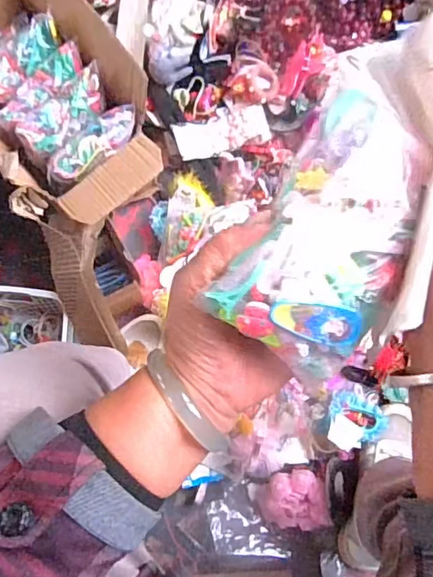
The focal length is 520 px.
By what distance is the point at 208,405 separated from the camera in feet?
0.983

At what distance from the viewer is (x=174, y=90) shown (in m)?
0.901

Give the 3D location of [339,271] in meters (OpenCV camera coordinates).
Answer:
(0.062, -0.007, 0.275)

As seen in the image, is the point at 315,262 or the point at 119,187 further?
the point at 119,187

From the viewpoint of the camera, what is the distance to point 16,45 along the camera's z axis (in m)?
0.716

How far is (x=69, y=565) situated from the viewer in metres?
0.265

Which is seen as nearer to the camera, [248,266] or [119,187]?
[248,266]

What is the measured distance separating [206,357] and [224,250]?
0.198 ft

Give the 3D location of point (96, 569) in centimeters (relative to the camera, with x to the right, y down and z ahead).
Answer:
(-7.0, 16.4, 28.2)

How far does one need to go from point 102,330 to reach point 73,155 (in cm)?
22.8

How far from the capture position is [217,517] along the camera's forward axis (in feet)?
2.433

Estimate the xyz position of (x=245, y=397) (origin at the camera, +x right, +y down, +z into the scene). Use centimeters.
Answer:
(1.7, 6.5, 30.5)

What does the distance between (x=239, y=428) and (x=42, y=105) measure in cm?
49.6

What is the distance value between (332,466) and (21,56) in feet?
2.288

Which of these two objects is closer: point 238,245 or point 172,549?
point 238,245

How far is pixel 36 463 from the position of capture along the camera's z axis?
270 mm

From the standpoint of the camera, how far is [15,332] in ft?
2.636

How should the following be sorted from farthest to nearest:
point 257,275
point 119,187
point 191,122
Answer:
1. point 191,122
2. point 119,187
3. point 257,275

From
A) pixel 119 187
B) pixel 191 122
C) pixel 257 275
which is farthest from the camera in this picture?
pixel 191 122

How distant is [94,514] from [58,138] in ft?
1.808

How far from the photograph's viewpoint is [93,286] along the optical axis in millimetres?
682

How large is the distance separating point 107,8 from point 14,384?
850 millimetres

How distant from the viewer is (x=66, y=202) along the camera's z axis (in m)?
0.687
